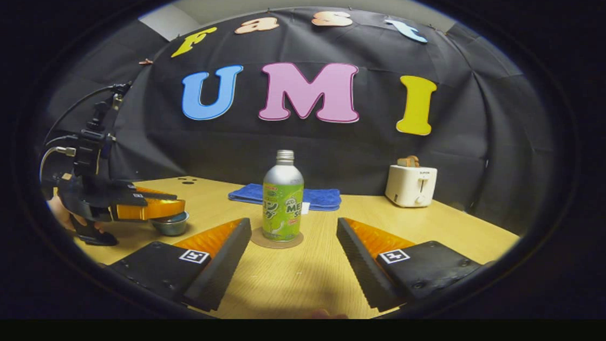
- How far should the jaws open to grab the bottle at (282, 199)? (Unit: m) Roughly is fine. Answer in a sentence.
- Measured across, the bottle at (282, 199) comes to 0.06 m.
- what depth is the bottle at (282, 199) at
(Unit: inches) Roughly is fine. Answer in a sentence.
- The bottle at (282, 199) appears at a camera distance of 10 in.
